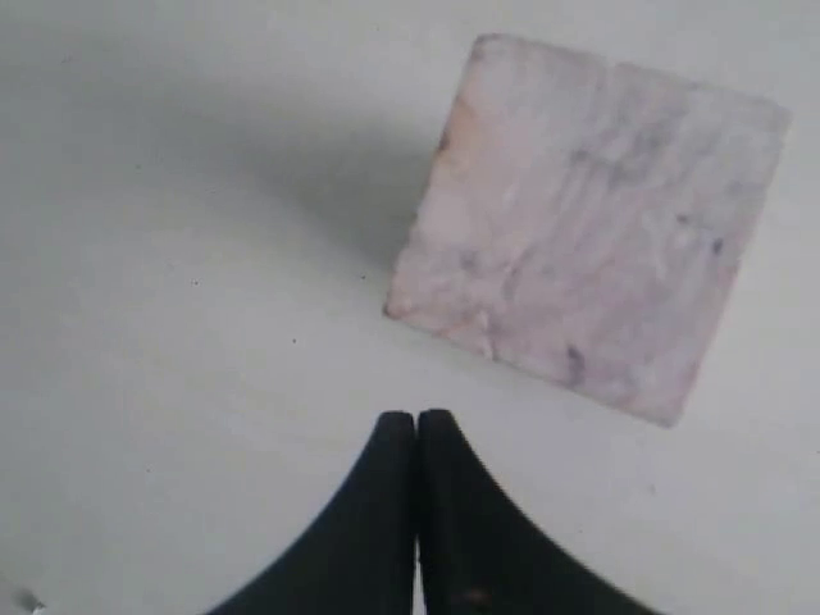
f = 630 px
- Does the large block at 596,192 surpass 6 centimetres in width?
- No.
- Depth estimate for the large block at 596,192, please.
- About 7.6 centimetres from the camera.
